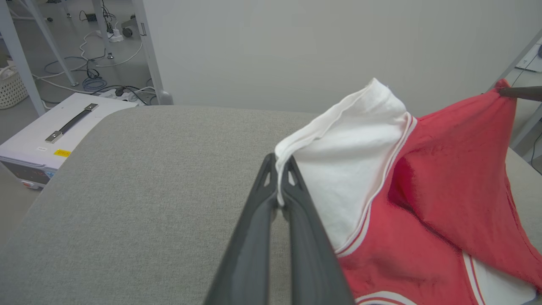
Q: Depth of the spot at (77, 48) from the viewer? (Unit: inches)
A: 54.0
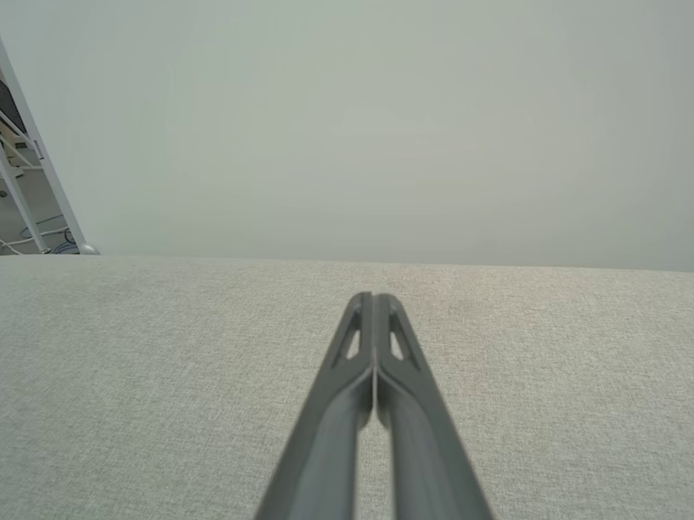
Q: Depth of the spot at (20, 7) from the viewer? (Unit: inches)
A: 25.2
